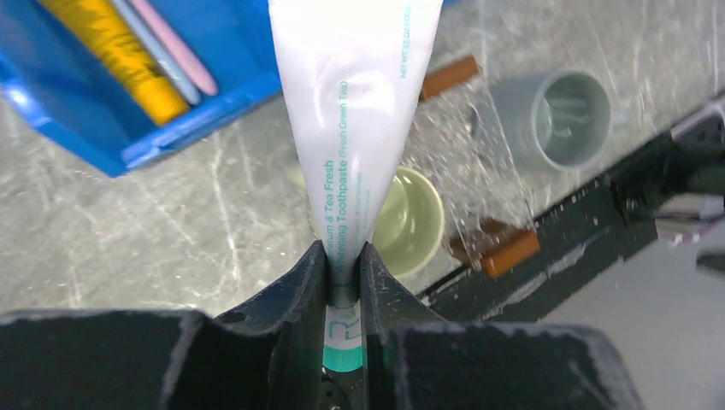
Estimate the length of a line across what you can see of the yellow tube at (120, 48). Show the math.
Real span ≈ 3.1 cm
Edge pixels: (104, 64), (134, 35)
Span in the image = √((134 − 104)² + (64 − 35)²) = 42 px
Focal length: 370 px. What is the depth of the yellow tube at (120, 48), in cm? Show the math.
Distance = focal length × real span ÷ span in the image = 370 × 3.1 ÷ 42 = 27.3 cm
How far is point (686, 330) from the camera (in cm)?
54.4
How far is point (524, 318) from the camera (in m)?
0.449
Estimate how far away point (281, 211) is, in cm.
35.2
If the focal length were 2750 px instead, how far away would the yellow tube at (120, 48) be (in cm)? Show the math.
Distance = focal length × real span ÷ span in the image = 2750 × 3.1 ÷ 42 = 203.0 cm
